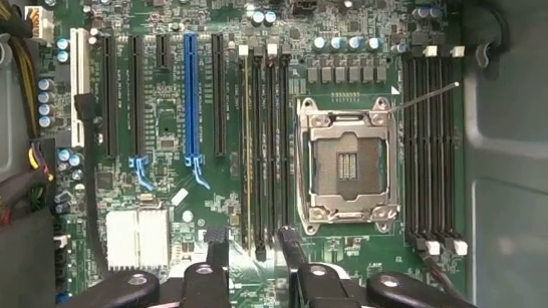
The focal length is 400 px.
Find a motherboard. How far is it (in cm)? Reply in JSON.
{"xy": [252, 117], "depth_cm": 29.9}
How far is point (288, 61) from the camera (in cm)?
29.2
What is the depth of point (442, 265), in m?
0.303
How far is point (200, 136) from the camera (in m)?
0.300
